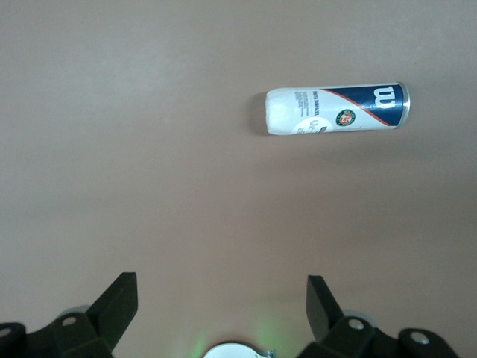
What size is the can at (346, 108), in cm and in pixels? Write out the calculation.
True size ~ 22.1 cm
Edge pixels: (266, 112), (409, 105)
Apparent size = sqrt((409 - 266)**2 + (112 - 105)**2) = 143 px
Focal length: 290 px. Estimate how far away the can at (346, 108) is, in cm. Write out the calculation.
Depth = focal length * true size / apparent size = 290 * 22.1 / 143 = 44.8 cm
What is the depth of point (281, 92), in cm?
45.1
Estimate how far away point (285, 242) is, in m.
0.587
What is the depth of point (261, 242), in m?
0.586
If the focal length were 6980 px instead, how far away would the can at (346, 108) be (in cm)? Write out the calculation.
Depth = focal length * true size / apparent size = 6980 * 22.1 / 143 = 1078.7 cm
